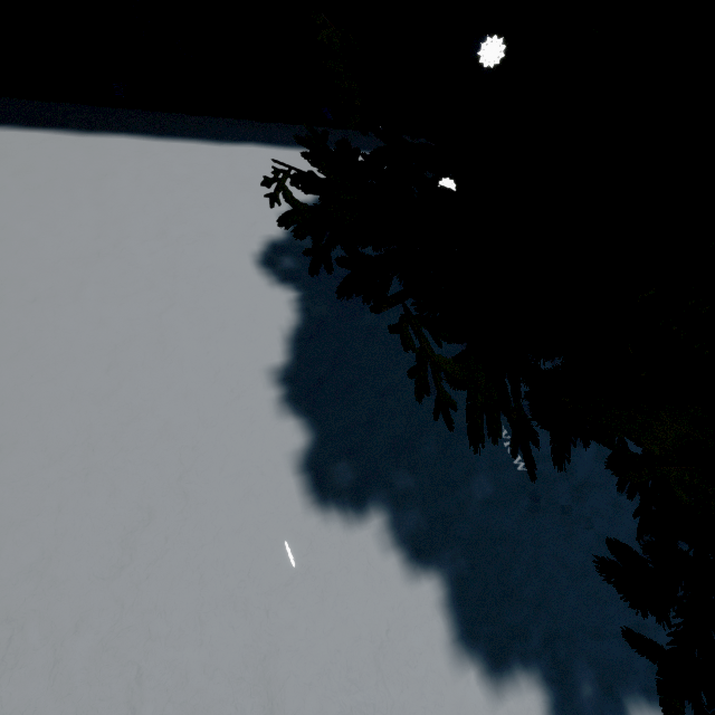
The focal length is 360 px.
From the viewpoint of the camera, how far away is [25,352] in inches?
94.0

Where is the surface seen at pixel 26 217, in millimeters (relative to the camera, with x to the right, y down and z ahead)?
(-2713, -1148, 2928)

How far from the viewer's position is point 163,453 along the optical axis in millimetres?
2305

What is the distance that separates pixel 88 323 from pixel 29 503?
1233mm

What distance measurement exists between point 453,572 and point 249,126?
5181mm

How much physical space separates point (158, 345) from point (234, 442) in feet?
3.14

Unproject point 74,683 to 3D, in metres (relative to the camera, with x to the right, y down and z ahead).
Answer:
(-1.34, 1.54, 1.69)

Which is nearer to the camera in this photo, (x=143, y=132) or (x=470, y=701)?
(x=470, y=701)

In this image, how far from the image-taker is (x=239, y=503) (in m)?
2.27

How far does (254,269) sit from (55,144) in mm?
2291

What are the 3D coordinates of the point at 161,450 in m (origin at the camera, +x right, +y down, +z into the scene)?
(-1.26, 0.60, 2.30)

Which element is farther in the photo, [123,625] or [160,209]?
[160,209]

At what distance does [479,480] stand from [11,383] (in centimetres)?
330

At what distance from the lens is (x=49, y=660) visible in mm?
1708

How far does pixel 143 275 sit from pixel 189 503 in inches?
73.8

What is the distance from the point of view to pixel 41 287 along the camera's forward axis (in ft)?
8.68

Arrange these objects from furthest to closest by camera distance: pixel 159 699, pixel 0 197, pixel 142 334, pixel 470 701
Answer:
pixel 0 197 → pixel 142 334 → pixel 470 701 → pixel 159 699

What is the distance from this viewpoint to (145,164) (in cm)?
361

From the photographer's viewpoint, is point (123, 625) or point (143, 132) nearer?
point (123, 625)

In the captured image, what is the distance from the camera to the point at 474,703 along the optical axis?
81.7 inches

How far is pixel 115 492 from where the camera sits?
2123mm

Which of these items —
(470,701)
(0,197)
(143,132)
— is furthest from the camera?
(143,132)

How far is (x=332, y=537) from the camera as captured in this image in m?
2.31
